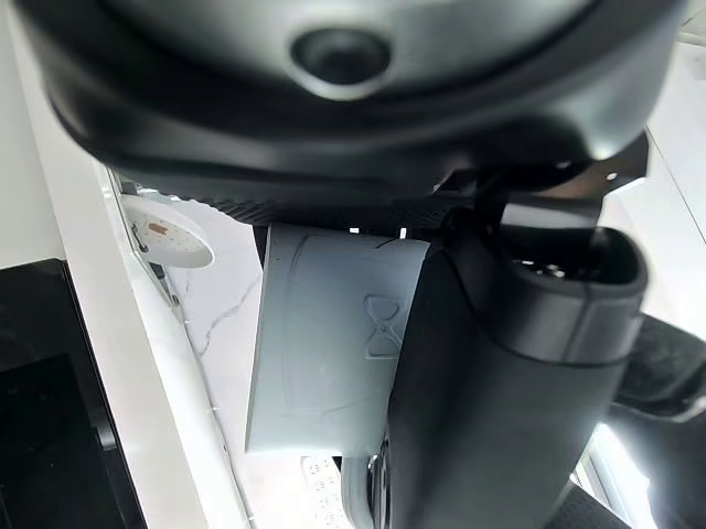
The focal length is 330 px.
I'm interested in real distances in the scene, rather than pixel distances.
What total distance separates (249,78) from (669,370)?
0.094 m

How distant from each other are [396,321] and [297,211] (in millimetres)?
38

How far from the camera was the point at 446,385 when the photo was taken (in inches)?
2.50

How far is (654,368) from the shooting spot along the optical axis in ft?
0.230

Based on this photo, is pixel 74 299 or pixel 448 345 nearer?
pixel 448 345

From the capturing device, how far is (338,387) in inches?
3.52

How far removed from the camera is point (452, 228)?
0.209 ft

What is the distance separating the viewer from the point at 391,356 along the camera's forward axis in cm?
8.9

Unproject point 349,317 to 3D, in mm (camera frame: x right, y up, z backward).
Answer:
(-5, -10, -88)

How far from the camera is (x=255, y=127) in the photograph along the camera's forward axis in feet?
0.145

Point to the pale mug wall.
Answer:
[331, 330]

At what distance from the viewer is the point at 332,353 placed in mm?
89

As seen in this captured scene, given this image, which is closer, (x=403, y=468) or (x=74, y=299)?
(x=403, y=468)

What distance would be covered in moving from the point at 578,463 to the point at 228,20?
0.088m

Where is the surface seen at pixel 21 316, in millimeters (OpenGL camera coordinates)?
(-281, -30, -265)

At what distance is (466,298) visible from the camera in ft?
0.191

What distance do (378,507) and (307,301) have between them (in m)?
0.058

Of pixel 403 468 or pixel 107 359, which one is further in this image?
pixel 107 359
